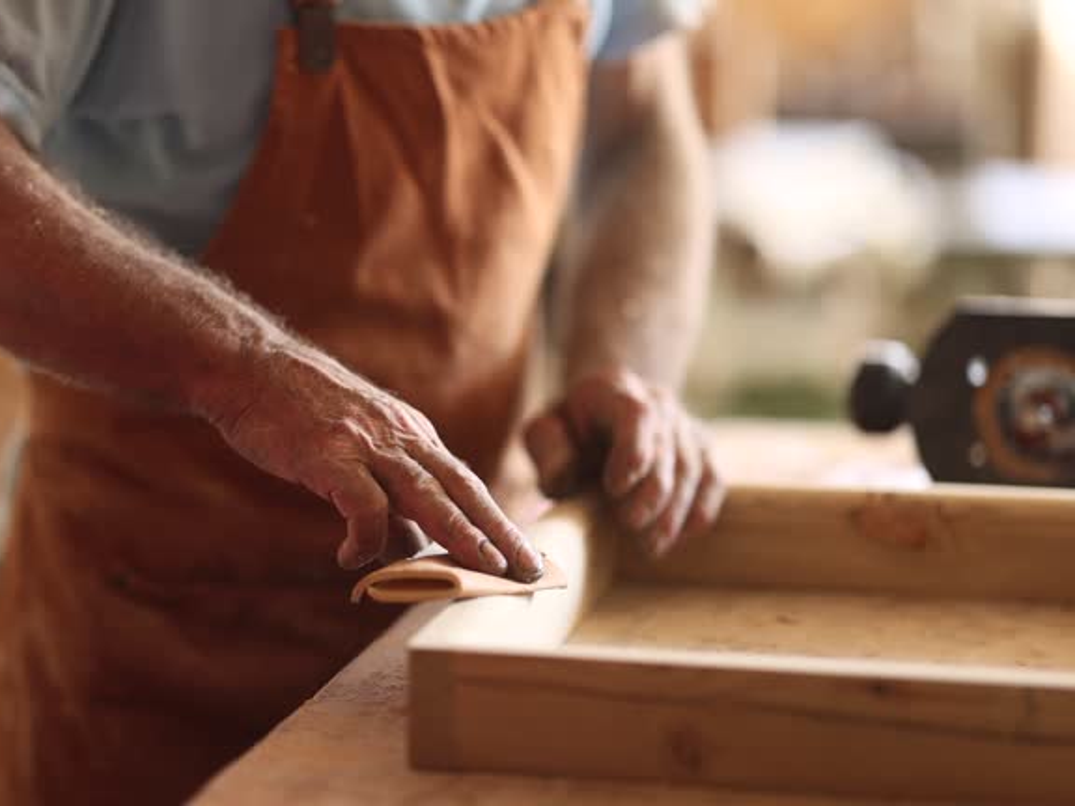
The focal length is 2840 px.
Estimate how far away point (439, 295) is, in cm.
177.8
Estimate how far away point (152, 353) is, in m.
1.52
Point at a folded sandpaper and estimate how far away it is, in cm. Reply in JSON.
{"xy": [446, 581], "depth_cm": 139.6}
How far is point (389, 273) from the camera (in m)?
1.75
